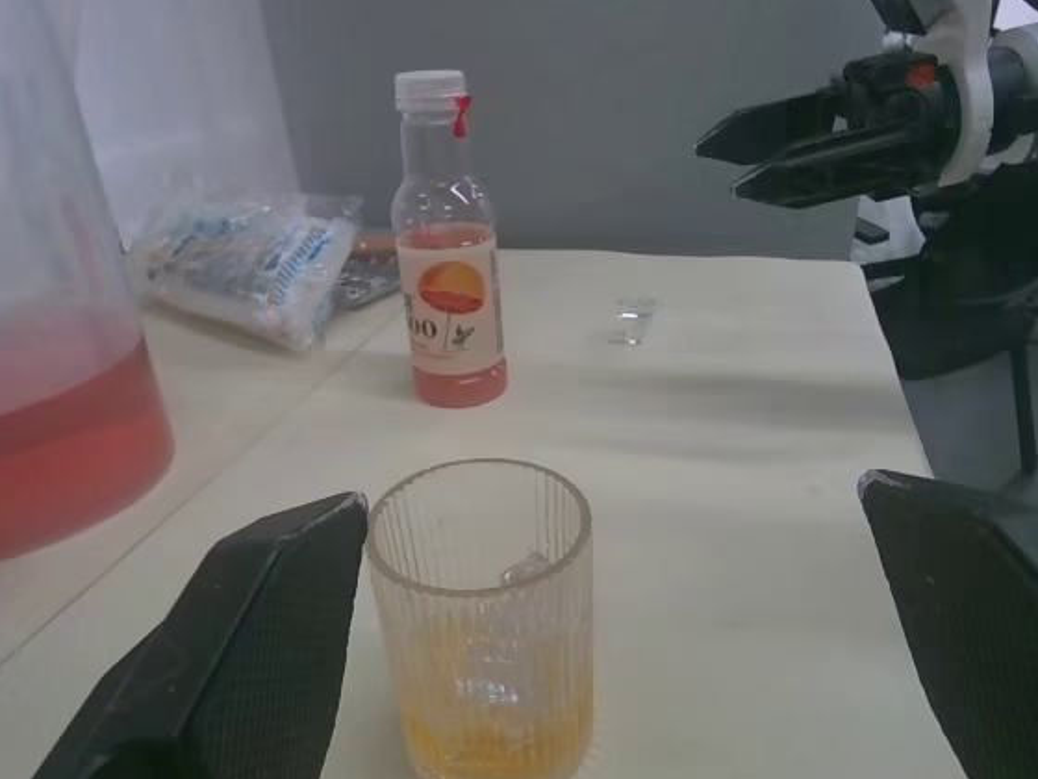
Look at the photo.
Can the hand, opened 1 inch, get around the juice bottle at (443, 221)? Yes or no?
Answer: No.
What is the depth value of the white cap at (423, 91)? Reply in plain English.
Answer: Close to 16.1 inches.
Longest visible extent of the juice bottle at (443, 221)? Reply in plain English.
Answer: I make the juice bottle at (443, 221) about 7.8 inches.
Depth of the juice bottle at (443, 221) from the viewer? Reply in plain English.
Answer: I'd say 16.9 inches.
